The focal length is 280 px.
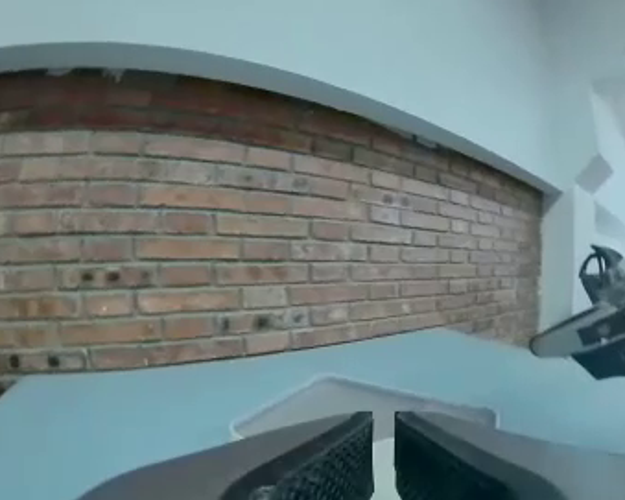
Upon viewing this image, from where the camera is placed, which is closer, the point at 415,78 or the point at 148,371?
the point at 148,371

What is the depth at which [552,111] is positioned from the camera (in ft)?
3.684

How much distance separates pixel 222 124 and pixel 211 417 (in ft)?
2.104

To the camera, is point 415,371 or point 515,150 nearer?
point 415,371

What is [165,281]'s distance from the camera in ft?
2.059

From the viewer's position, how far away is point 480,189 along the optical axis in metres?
1.038

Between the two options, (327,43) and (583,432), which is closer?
(583,432)

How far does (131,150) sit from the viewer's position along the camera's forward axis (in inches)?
23.99

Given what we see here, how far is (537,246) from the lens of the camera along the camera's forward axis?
4.040 ft

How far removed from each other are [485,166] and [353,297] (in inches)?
33.81

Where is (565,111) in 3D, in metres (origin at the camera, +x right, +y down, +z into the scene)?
(1.393, -0.859, 1.118)

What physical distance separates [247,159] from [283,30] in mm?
326

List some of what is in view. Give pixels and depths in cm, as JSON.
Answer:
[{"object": "red brick wall", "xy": [153, 233], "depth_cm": 62.5}]

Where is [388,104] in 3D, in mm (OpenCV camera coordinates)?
(191, -403, 702)

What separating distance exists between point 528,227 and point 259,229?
4.421 feet

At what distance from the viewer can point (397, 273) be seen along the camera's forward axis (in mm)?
859

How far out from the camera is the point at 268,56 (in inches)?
23.10

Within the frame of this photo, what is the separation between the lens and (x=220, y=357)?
0.658m
